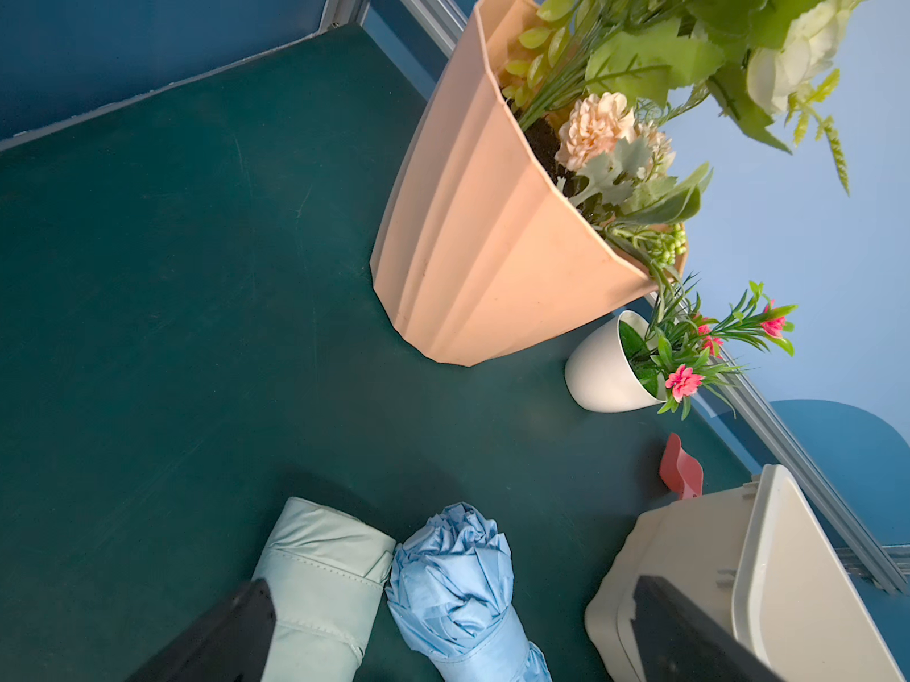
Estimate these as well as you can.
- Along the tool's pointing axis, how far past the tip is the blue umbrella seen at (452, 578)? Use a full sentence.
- Along the tool axis, the blue umbrella seen at (452, 578) sits beyond the tool tip by 3.1 inches.
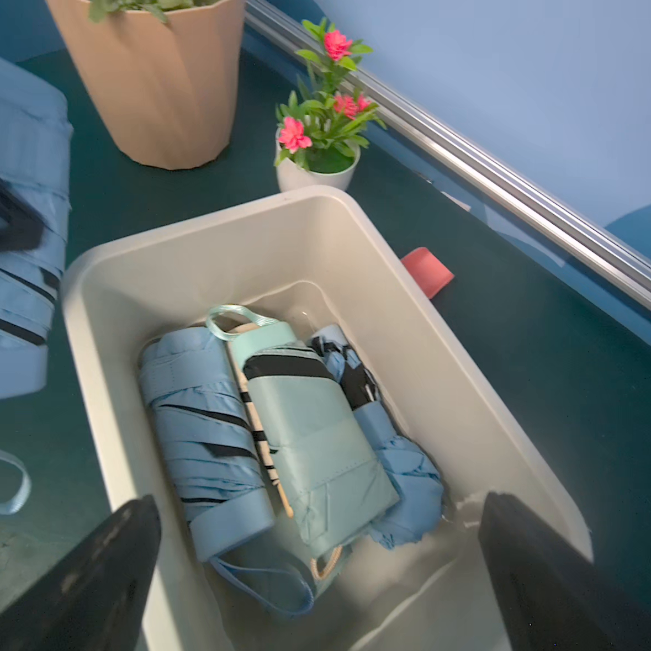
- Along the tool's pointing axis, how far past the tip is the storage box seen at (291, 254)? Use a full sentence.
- Along the tool axis, the storage box sits beyond the tool tip by 10.6 inches.
